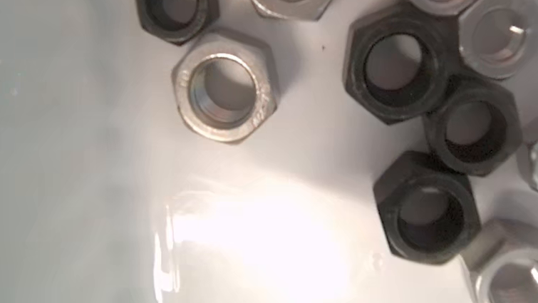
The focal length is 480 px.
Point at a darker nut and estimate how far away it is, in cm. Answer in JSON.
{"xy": [428, 241], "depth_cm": 12.2}
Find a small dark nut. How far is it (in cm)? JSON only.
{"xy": [476, 155], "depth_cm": 12.0}
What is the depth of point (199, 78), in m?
0.118
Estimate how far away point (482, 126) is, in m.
0.122
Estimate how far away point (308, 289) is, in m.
0.140
